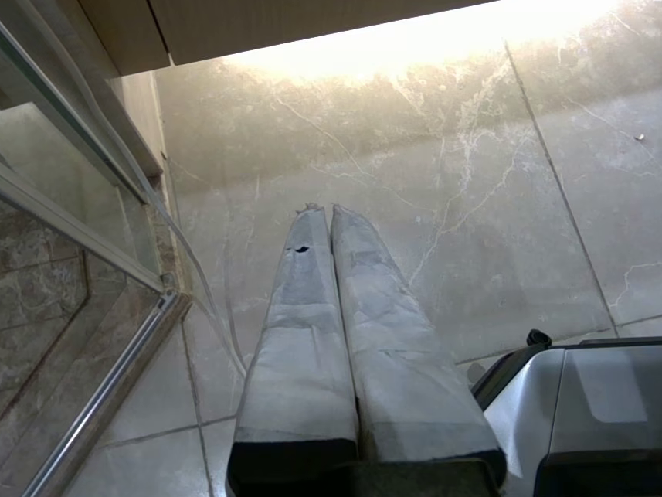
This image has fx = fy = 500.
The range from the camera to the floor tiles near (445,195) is 75.4 centimeters.
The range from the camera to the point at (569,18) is 85.0 centimeters.
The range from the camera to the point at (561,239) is 75.1 centimeters.
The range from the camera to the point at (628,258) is 75.2 centimeters.
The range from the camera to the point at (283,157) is 74.8 centimeters.
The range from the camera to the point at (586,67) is 82.8 centimeters.
